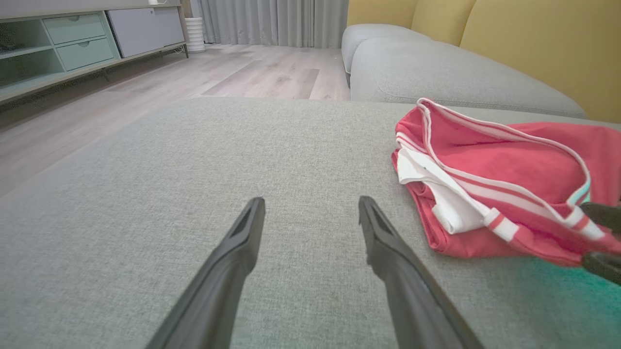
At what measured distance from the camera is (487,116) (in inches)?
13.63

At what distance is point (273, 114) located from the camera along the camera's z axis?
0.34 meters

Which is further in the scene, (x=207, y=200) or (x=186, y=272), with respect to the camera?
(x=207, y=200)

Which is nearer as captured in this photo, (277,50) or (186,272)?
(186,272)

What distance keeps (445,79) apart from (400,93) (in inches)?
5.70

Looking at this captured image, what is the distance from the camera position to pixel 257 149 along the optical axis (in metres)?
0.26

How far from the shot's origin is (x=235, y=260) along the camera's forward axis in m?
0.07

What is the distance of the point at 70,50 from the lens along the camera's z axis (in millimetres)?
1354

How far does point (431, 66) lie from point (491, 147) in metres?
0.62

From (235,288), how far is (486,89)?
73.3 centimetres

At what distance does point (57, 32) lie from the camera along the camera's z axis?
126.5 cm

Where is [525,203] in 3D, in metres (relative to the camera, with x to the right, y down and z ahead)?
(0.133, 0.011, 0.143)

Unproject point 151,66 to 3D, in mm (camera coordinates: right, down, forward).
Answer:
(-1489, -1112, 2161)

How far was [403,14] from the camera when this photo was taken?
2241 millimetres

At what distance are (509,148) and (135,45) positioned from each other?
8.183ft

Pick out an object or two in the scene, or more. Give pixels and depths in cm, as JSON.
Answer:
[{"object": "low cabinet", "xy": [72, 44], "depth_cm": 135.9}]

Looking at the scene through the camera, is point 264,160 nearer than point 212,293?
No

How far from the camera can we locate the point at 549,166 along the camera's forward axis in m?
0.16
